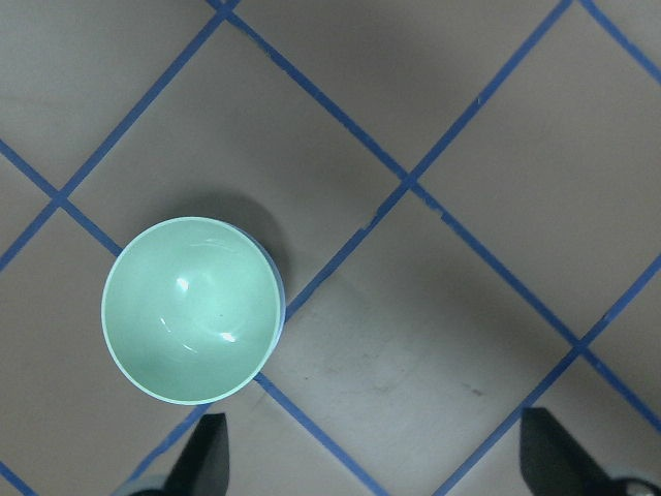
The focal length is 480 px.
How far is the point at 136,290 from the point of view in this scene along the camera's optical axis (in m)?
0.429

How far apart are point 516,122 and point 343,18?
0.646 feet

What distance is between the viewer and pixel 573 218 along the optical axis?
1.556ft

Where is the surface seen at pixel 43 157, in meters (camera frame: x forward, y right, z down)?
(0.461, -0.279, -0.089)

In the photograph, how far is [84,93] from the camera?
18.06 inches

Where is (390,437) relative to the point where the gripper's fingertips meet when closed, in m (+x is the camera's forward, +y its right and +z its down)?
(0.320, 0.045, 0.131)

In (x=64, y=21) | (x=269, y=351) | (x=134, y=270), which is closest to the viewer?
(x=269, y=351)

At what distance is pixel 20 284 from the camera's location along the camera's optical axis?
0.465 m

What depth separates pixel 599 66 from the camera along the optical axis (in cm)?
46.9

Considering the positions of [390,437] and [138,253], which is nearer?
[138,253]

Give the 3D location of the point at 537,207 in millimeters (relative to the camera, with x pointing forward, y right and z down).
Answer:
(473, 202, -42)

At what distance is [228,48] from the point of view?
1.512 feet

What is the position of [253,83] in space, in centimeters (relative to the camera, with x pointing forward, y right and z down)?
(46.3, -7.7, -16.1)

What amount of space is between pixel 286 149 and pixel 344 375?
0.230 meters

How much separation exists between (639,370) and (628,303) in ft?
0.228

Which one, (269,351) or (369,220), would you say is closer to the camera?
(269,351)

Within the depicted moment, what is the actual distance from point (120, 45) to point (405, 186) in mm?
305

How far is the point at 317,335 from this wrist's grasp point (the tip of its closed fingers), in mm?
316

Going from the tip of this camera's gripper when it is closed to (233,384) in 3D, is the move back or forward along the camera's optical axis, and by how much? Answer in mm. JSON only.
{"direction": "forward", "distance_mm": 234}

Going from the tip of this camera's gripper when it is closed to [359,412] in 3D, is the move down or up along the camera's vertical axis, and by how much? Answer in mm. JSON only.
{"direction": "down", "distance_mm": 105}

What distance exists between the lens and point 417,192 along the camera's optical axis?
0.470 metres

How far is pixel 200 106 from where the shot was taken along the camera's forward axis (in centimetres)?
46.3

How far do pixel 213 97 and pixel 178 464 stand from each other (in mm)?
407

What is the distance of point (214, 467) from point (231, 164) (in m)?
0.370

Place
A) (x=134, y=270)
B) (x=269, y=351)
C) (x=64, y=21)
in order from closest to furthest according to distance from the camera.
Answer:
(x=269, y=351) < (x=134, y=270) < (x=64, y=21)

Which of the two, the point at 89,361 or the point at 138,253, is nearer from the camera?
the point at 138,253

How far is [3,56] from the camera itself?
45.6 centimetres
